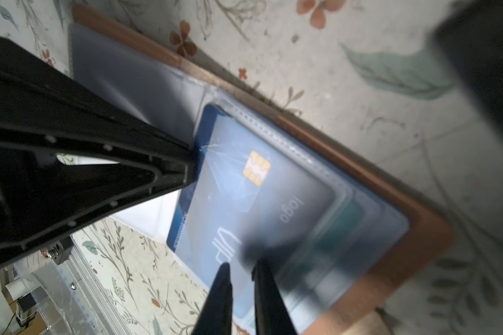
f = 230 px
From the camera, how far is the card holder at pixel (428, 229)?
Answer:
2.6 inches.
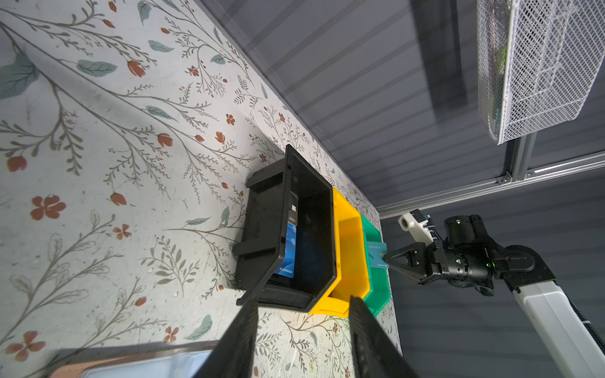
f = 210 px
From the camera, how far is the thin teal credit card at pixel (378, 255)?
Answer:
17.7 inches.
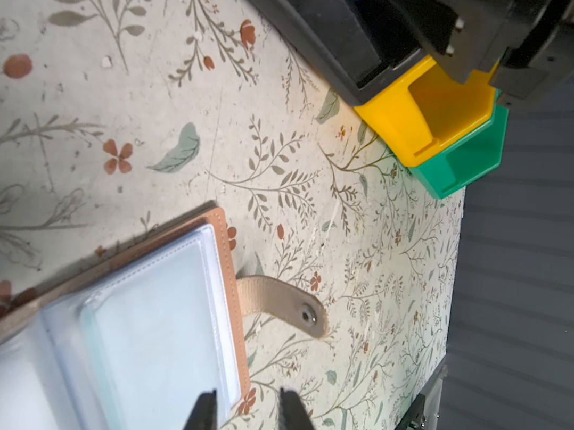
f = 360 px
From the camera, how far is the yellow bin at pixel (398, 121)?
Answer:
9.6 inches.
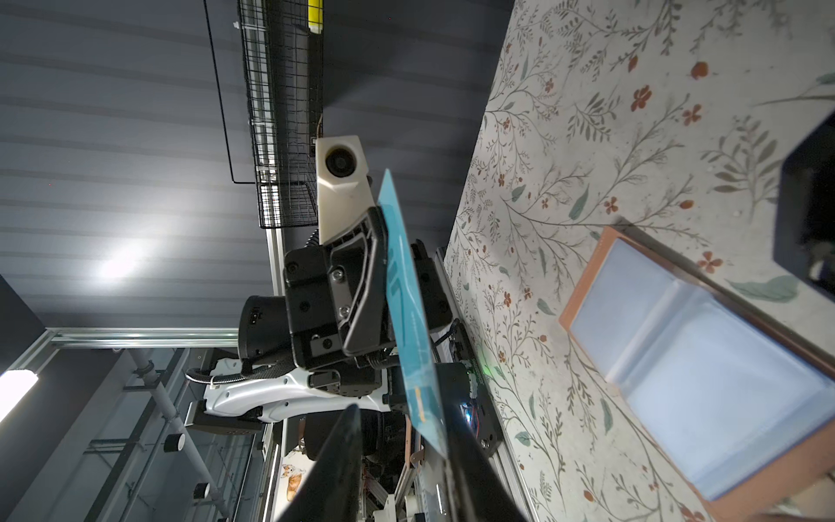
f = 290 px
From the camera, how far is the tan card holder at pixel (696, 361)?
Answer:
7.1 inches.
